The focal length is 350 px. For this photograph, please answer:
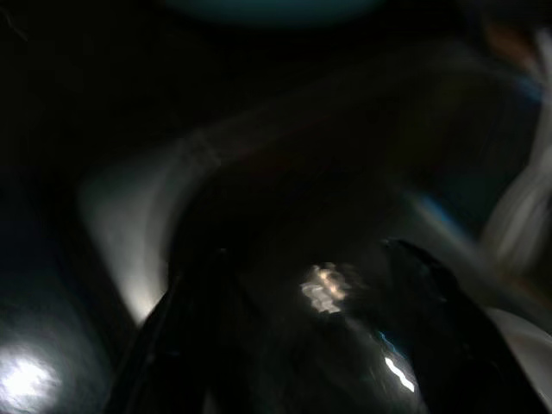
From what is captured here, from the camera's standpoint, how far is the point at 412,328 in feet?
0.28

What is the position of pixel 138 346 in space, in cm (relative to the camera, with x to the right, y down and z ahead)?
(-2.8, 2.9, 7.1)

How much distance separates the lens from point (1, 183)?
154 mm

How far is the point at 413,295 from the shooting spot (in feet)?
0.29

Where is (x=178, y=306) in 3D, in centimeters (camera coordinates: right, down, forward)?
(-2.2, 2.3, 7.7)

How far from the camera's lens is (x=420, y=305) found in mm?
83

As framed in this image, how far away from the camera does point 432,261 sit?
0.09 metres

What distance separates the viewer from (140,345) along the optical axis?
2.77 inches

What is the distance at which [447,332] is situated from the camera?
7.1 cm

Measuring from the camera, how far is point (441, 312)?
0.242ft

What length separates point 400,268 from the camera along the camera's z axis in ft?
0.32
